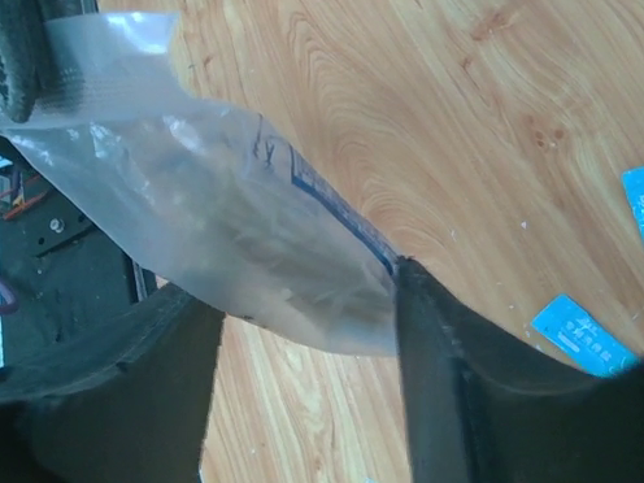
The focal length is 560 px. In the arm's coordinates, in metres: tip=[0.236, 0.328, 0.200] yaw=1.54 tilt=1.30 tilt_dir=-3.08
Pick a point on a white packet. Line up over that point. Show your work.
White packet: at (173, 165)
Spot straight below the gripper: (304, 271)
Error right in the image ≈ 0.004 m
Error up in the image ≈ -0.001 m
Image right, in the arm's axes = (cos(yaw), sin(yaw)) = (cos(1.54), sin(1.54)) = (0.031, 1.000)
Image up, in the arm's axes = (-sin(yaw), cos(yaw)) = (-1.000, 0.031)
Move = error right · image right + error up · image up = 0.004 · (0.031, 1.000) + (-0.001) · (-1.000, 0.031) = (0.001, 0.004) m
Goal = tip + move = (0.236, 0.328) + (0.001, 0.004) = (0.237, 0.332) m
Distance to move = √(0.001² + 0.004²) = 0.004 m
Lined up before moving (within 0.02 m)? 0.004 < 0.02, so yes
